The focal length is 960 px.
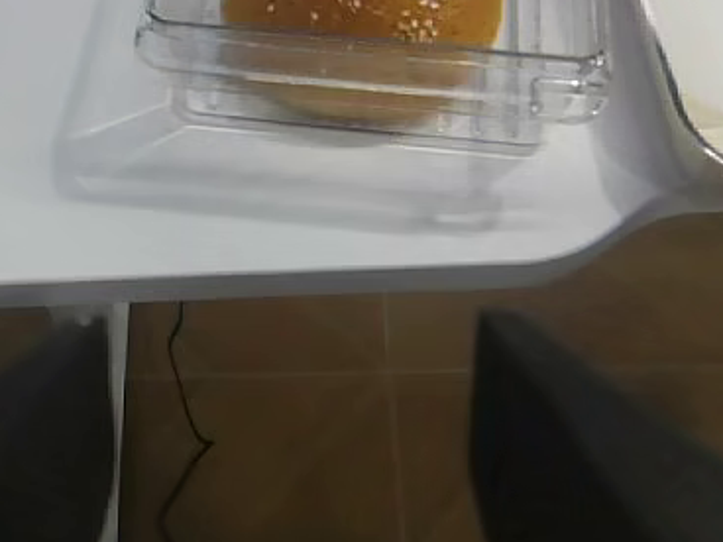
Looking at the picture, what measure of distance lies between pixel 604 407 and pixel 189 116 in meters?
0.238

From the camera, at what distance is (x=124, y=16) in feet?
1.079

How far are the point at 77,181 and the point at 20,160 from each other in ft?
0.069

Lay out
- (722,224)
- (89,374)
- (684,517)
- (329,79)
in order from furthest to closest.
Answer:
(722,224) > (329,79) > (89,374) > (684,517)

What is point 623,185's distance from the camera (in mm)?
308

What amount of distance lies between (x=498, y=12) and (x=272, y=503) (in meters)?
0.837

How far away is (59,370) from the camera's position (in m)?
0.099

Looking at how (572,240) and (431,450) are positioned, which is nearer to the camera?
(572,240)

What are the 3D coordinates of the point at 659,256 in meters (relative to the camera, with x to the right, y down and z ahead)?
(0.365, -0.020, 1.229)

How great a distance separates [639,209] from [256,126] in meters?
0.123

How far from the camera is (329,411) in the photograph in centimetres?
111.1

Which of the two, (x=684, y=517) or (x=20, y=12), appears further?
(x=20, y=12)

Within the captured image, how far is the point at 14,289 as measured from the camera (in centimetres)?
28.4

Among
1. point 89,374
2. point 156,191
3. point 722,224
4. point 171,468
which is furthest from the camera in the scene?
point 722,224

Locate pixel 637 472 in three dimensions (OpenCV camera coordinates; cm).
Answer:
(2.3, 1.7, 8.4)

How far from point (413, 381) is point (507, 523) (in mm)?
1029

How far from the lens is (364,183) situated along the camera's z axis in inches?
11.93

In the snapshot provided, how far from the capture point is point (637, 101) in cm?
31.7

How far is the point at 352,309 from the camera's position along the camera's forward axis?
3.831ft

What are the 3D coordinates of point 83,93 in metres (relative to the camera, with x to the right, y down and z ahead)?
(-0.093, -0.059, 0.313)

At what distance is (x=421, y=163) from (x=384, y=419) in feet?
2.722

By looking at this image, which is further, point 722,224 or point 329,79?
point 722,224

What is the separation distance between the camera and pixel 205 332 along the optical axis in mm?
1140
